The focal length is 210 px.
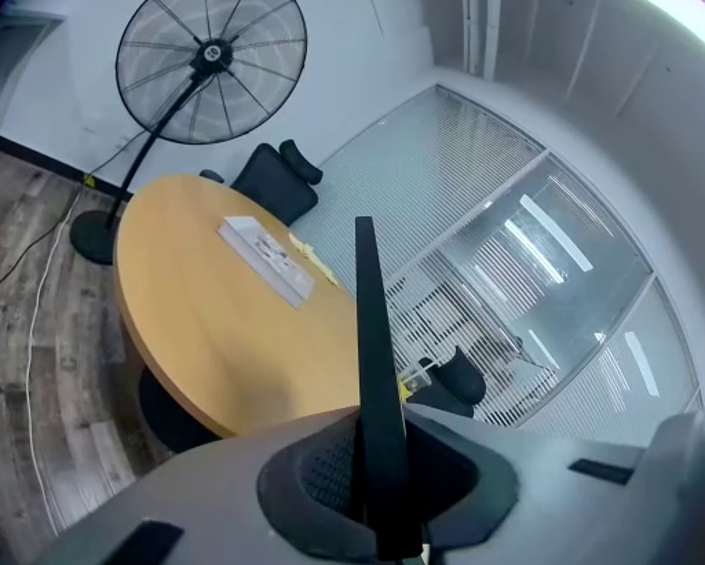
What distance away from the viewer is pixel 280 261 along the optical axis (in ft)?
1.760

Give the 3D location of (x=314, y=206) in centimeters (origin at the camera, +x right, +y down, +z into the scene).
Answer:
(-26.4, -52.4, 140.0)

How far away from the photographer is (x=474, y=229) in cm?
104.5

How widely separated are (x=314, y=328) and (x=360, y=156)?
139.0 cm

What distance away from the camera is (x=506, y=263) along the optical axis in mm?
948

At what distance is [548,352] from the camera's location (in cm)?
76.0

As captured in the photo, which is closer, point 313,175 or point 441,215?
point 441,215

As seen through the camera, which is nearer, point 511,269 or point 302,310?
point 302,310

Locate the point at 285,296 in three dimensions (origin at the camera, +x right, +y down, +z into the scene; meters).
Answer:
(-0.162, 0.034, 0.497)

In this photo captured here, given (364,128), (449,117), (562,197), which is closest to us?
(562,197)

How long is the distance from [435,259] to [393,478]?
3.755 ft

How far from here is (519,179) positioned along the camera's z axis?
985 millimetres

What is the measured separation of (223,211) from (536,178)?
162.1 cm

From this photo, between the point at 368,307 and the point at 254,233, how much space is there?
1.645ft

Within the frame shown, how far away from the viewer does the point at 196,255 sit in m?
0.335

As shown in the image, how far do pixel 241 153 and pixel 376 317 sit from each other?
167.1cm

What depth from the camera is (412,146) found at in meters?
1.290

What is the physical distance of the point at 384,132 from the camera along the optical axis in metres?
1.402

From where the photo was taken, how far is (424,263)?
111.0 cm

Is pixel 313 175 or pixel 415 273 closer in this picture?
pixel 415 273

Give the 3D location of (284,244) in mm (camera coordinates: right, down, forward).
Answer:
(-261, -146, 789)

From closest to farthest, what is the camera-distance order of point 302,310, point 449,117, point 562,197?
point 302,310
point 562,197
point 449,117

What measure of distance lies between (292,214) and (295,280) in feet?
3.139
